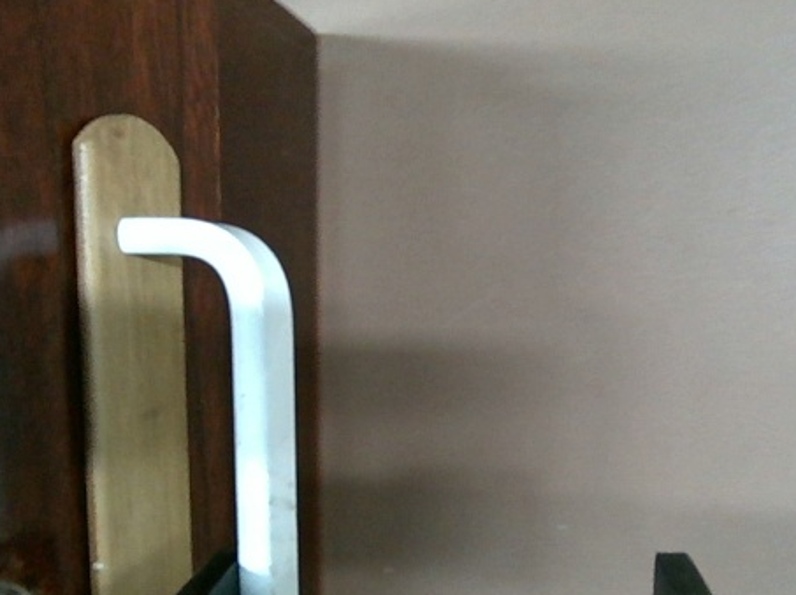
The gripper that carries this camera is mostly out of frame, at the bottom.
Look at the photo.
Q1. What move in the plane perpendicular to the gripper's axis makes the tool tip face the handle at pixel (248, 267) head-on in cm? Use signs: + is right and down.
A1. (-4, -8)

